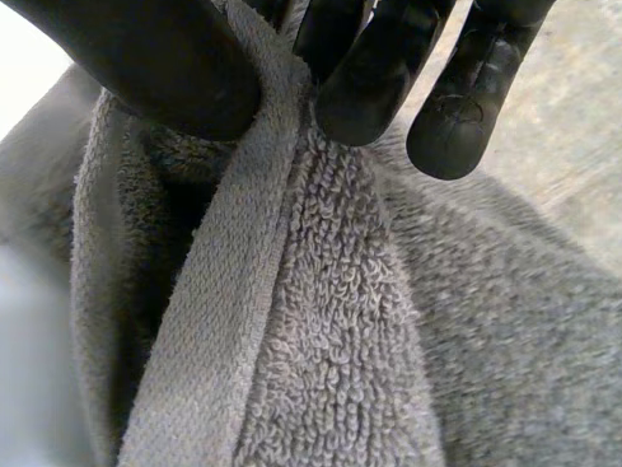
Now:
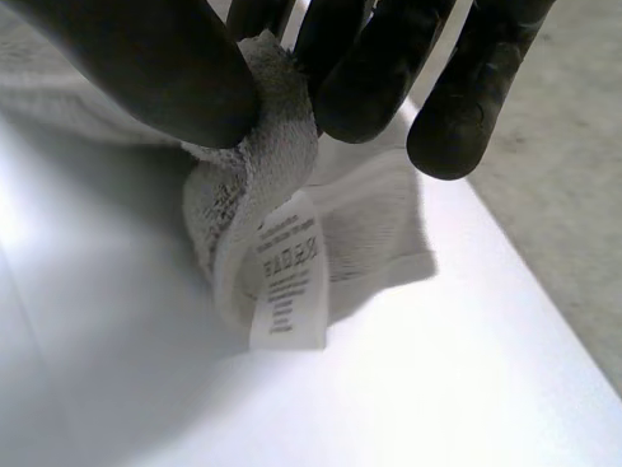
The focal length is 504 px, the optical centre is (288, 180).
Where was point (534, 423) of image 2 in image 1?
out of view
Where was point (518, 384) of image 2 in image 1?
out of view
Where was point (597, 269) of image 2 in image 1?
out of view
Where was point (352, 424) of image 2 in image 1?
out of view
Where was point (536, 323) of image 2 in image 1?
out of view
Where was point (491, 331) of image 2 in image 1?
out of view
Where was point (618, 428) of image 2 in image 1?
out of view
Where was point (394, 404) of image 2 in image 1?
out of view
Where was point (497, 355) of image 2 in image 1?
out of view
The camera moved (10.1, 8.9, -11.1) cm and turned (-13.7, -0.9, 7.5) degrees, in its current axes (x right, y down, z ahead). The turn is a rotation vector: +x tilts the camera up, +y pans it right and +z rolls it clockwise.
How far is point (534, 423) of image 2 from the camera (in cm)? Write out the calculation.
Same point in image 1: out of view, so can't triangulate
Depth ≈ 45.0 cm
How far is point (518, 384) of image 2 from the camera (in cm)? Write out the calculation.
Same point in image 1: out of view, so can't triangulate
Depth ≈ 46.4 cm
